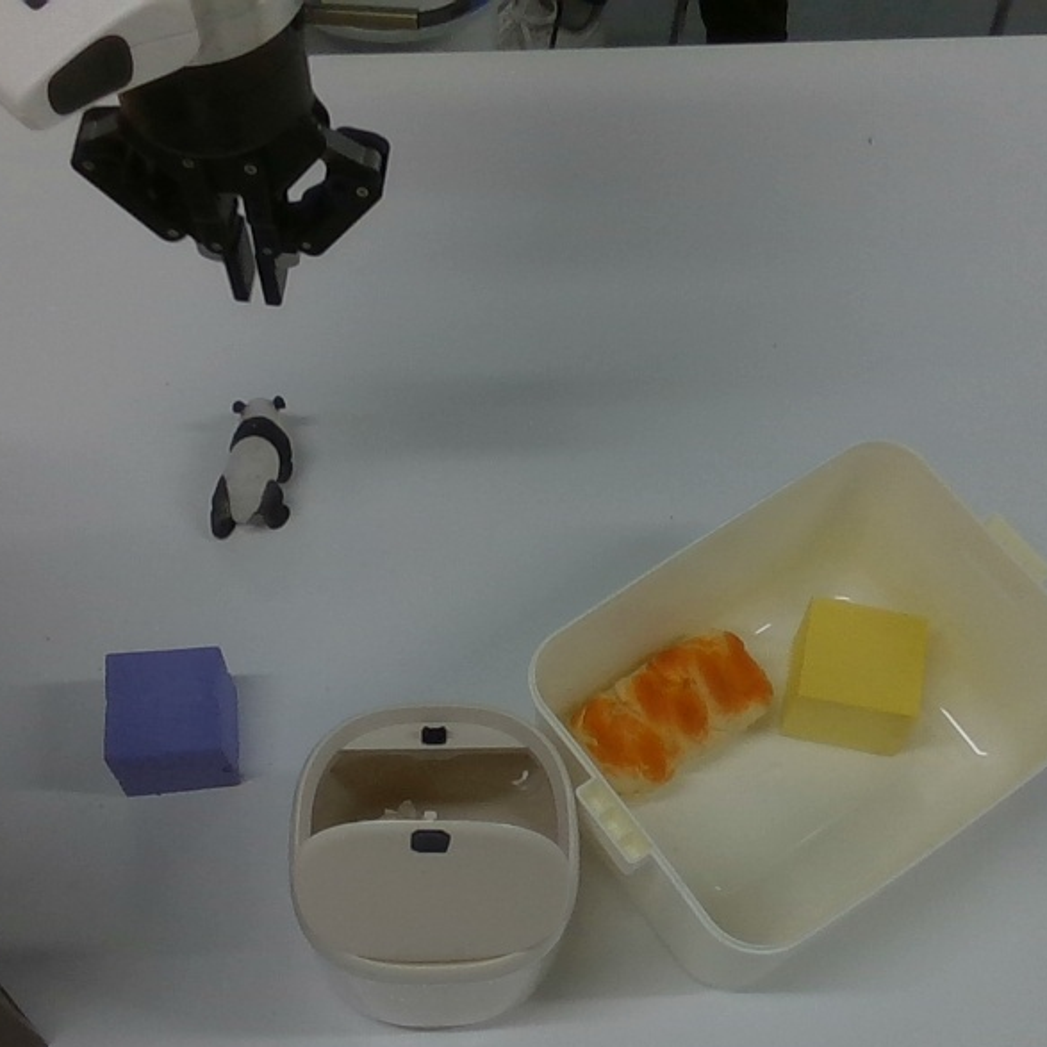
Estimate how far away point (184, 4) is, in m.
0.526
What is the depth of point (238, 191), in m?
0.664
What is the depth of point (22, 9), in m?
0.526
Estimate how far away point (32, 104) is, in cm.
52.8
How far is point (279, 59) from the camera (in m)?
0.583
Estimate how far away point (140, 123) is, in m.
0.603
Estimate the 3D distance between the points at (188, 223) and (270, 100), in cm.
11.5
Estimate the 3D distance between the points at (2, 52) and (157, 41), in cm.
5.0
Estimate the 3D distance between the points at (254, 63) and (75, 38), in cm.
7.2
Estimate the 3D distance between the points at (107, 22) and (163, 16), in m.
0.018
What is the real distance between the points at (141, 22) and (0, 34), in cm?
4.7
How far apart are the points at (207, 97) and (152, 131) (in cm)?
3.6
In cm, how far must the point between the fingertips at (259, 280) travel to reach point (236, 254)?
2.8
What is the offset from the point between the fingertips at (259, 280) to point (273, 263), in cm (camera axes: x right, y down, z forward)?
1.1, -0.1, -2.9
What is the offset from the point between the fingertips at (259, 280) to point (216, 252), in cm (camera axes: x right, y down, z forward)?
-1.5, -0.6, -2.8
